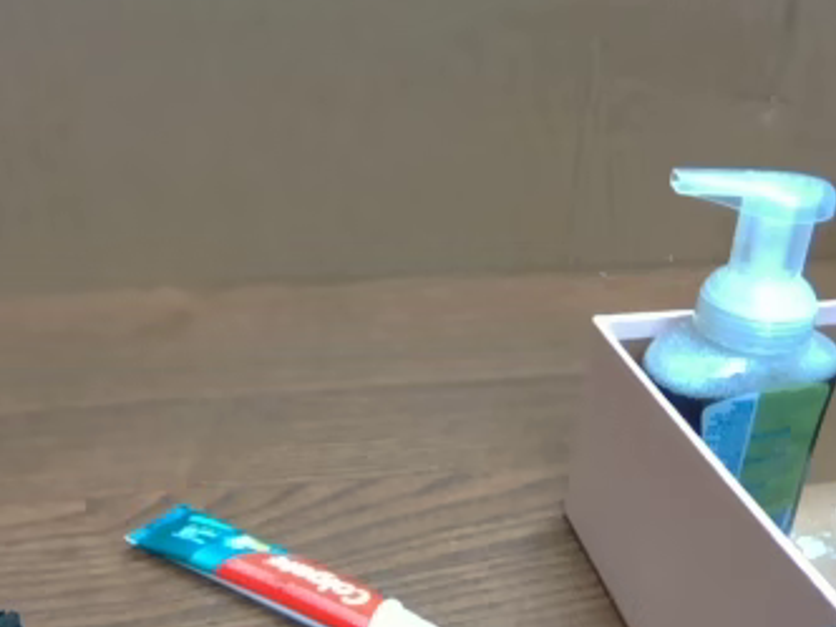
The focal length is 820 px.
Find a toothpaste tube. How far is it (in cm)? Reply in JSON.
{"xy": [192, 540], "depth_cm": 34.7}
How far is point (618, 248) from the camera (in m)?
0.644
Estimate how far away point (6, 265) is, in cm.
57.8
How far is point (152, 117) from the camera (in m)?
0.543
